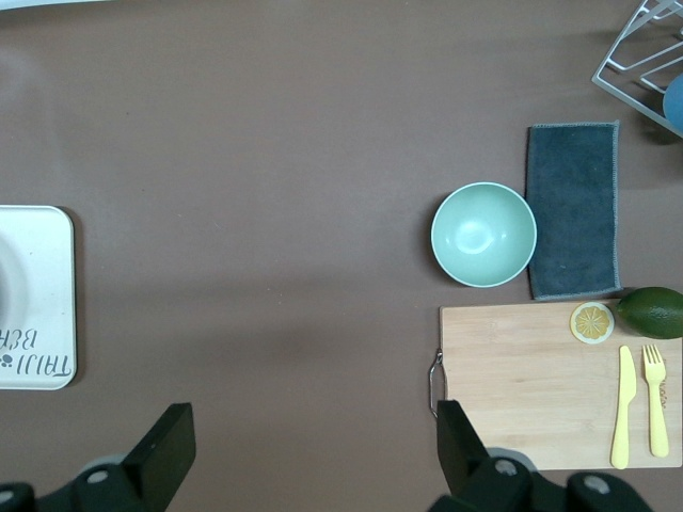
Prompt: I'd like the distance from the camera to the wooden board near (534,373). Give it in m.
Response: 0.568m, roughly.

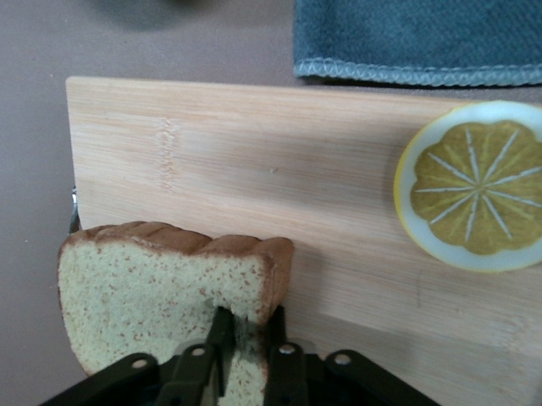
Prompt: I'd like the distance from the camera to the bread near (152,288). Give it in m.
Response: 0.161m, roughly.

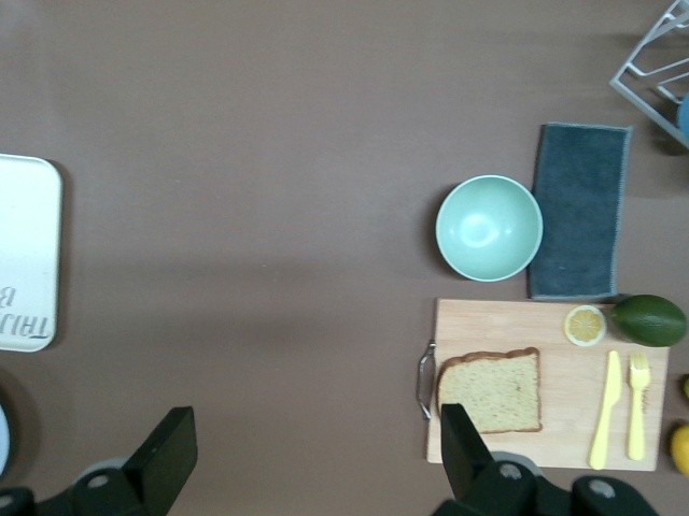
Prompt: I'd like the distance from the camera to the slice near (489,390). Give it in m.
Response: 0.572m, roughly.

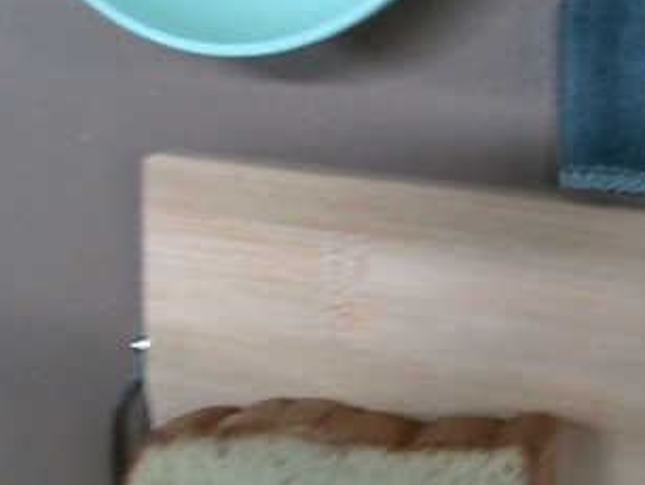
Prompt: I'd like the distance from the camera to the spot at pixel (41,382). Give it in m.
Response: 0.318m, roughly.

